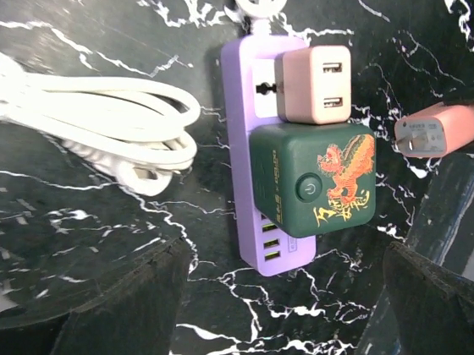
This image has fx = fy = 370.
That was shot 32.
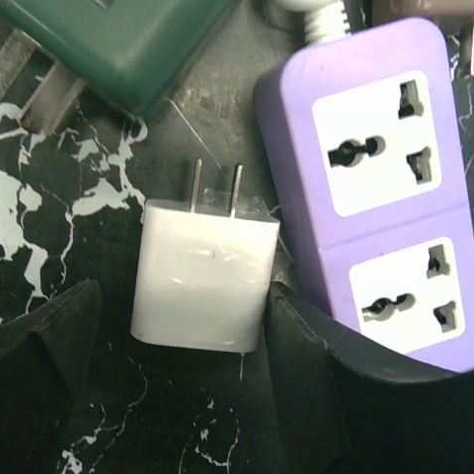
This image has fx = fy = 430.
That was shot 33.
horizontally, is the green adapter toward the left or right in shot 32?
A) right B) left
A) right
